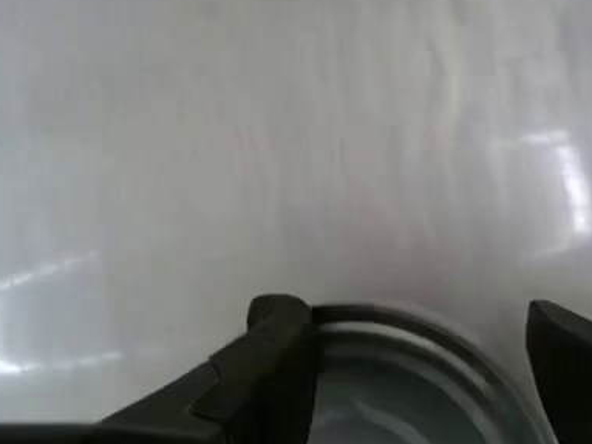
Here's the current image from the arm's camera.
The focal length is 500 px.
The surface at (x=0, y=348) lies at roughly 149 mm from the camera.
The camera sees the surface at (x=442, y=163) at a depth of 120 mm.
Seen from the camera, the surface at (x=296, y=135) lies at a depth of 131 mm.
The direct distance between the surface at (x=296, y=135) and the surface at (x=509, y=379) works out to 81 mm.
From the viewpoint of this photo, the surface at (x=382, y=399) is 125 mm away.
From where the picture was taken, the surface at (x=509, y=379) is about 114 mm away.
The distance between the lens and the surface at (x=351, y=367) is 123 mm.
